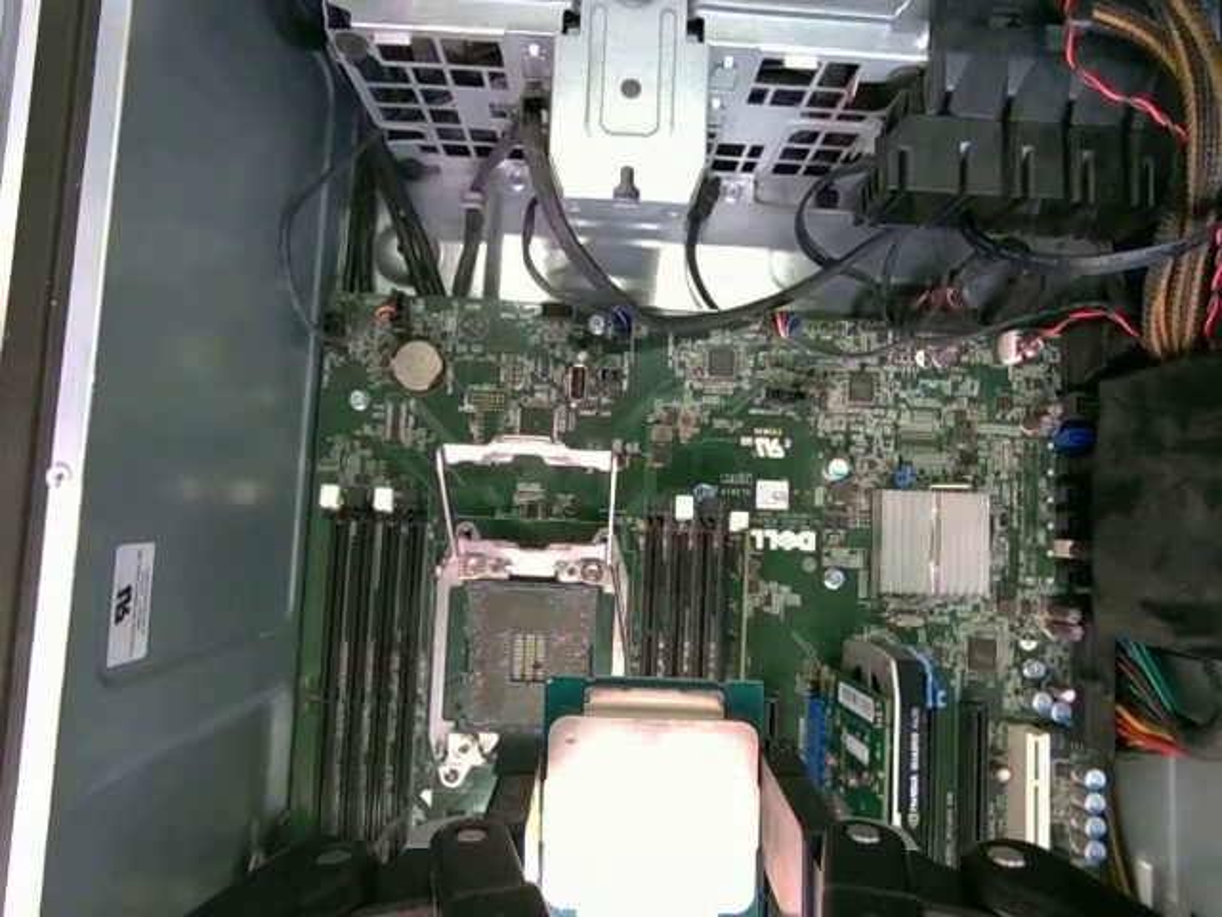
From the camera's view, which way should the open dark socket not be slid if it is meant to get closer to the silver heatsink sideways: left or right?
Answer:
left
To shrink the gap between the silver heatsink and the open dark socket, which way in the picture should the silver heatsink be slid, right or left?
Answer:
left
Suppose the wrist-camera picture is spun 180 degrees. Of the silver heatsink or the cpu, which ends up closer to the image's top?
Answer:
the cpu
